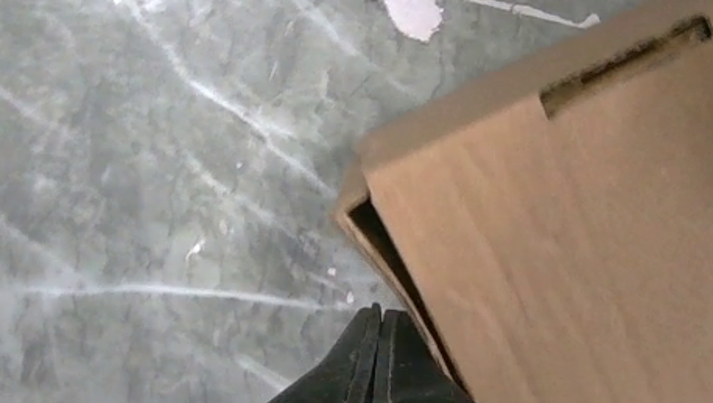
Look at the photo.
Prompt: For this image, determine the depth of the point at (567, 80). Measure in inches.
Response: 4.3 inches

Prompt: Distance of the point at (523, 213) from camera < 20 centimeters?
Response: Yes

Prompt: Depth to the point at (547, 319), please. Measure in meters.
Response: 0.109 meters

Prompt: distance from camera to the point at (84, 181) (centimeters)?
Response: 16.4 centimeters

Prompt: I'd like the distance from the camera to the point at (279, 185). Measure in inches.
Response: 6.4 inches

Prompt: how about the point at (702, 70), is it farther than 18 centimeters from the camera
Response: No

